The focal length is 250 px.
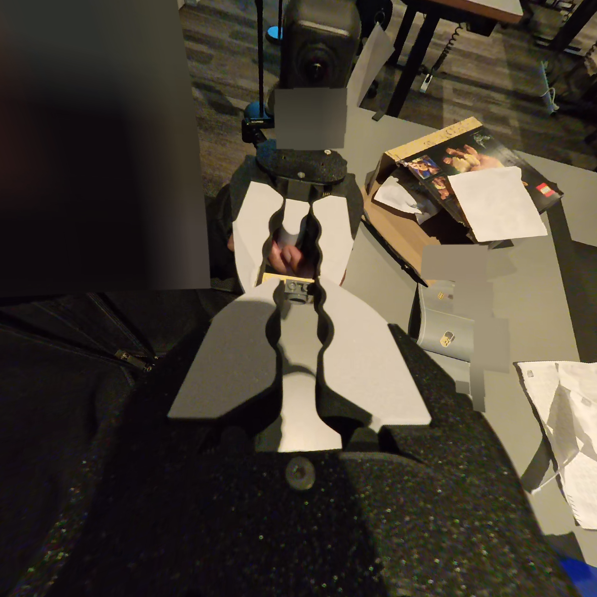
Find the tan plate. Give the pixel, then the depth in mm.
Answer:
[275,278], 122 mm

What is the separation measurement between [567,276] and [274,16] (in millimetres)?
3387

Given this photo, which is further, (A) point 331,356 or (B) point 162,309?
(B) point 162,309

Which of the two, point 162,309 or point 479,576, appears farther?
point 162,309

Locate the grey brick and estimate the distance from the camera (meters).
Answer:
(295, 289), 0.138 meters

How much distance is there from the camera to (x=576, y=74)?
2605mm

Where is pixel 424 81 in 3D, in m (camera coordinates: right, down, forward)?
(1.088, -1.863, 2.180)

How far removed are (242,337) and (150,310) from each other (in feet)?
1.064

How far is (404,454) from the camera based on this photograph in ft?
0.185

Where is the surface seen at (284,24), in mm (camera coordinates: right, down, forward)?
(-7, -151, 140)

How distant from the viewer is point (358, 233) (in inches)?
19.99

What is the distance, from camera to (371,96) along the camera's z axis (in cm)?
204.3

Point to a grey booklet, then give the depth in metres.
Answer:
(444,323), 0.408 metres

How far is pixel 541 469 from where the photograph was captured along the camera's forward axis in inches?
14.75

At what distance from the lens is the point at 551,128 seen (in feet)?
7.292

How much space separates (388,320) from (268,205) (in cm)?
33.6

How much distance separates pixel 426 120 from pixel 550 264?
2.096m

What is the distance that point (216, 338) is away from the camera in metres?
0.087

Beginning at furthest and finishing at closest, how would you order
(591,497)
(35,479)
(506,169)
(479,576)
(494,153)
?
(494,153) > (506,169) > (591,497) > (35,479) > (479,576)

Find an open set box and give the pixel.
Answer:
[463,158]

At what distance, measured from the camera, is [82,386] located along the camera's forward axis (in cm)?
26.4
